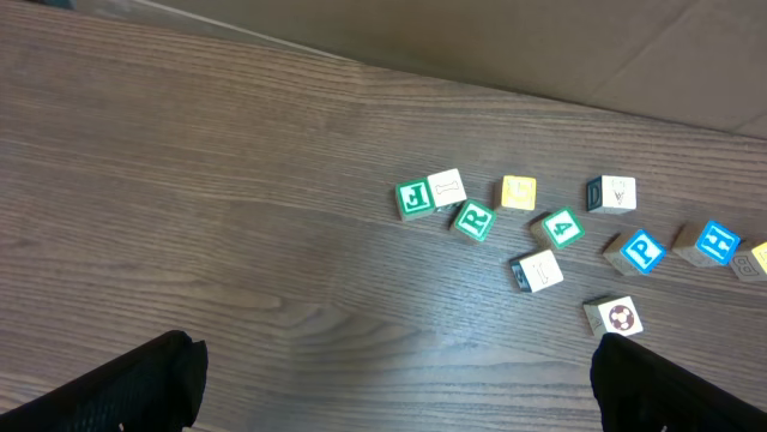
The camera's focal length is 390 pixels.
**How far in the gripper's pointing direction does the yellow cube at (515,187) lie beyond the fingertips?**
26.1 cm

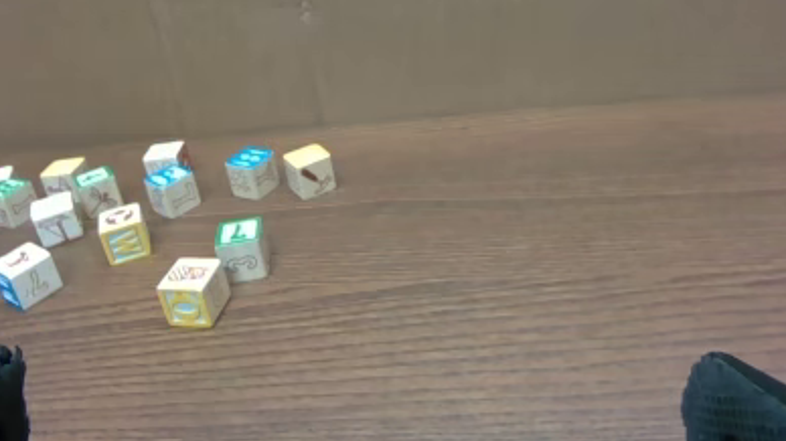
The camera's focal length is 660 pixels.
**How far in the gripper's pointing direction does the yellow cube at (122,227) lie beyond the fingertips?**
32.9 cm

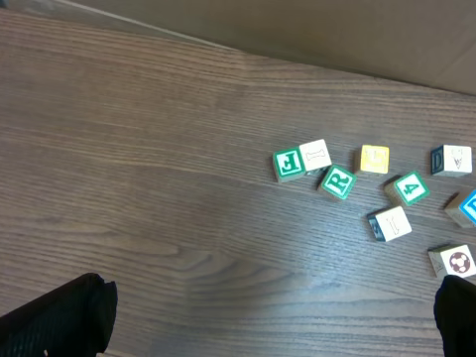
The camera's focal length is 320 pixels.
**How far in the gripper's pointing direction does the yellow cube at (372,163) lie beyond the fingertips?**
25.6 cm

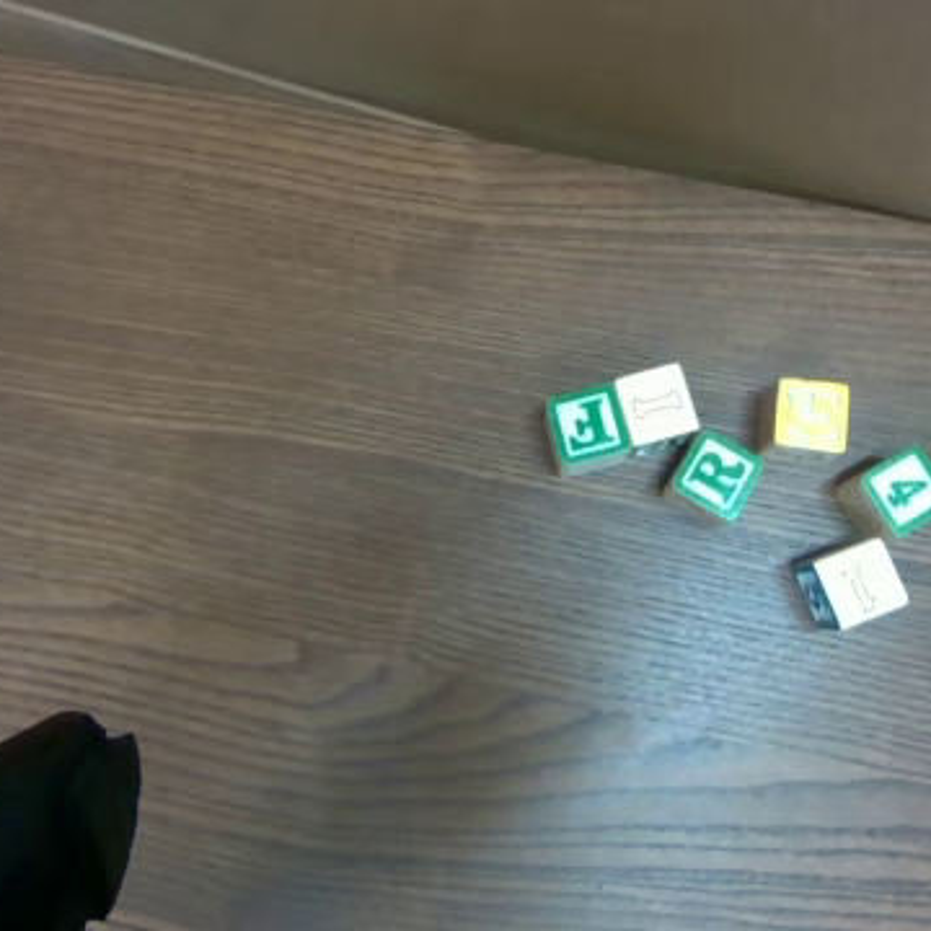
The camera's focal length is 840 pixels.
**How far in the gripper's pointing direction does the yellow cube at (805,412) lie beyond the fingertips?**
25.9 cm

